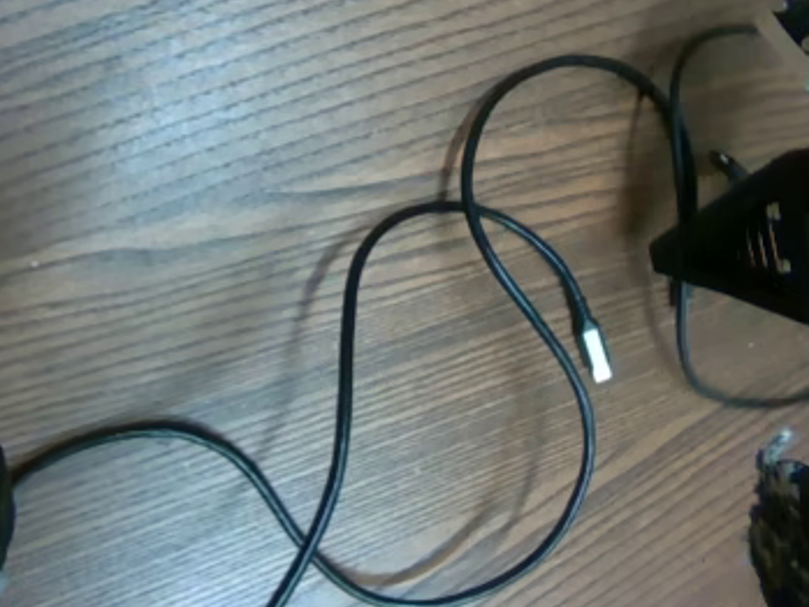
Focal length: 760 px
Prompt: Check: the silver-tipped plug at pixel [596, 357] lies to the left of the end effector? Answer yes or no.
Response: No

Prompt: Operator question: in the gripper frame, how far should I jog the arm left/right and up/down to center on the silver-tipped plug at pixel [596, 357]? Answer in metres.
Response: 0.094 to the right / 0.139 down

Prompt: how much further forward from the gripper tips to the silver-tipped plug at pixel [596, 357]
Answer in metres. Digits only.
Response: 0.218

